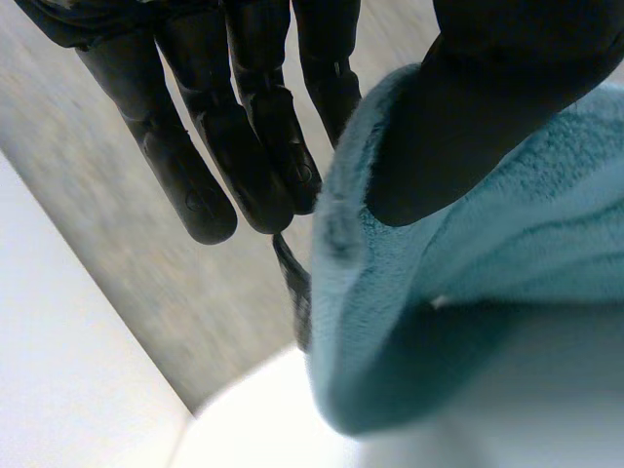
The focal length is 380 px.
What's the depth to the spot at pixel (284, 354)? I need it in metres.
0.581 m
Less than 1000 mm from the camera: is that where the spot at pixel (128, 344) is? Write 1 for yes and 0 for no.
1
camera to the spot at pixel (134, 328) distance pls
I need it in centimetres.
58.0 cm
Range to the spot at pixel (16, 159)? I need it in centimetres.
54.3 cm
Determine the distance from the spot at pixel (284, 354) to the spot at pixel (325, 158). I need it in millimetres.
303 mm
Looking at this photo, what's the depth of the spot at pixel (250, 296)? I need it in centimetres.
58.9 cm
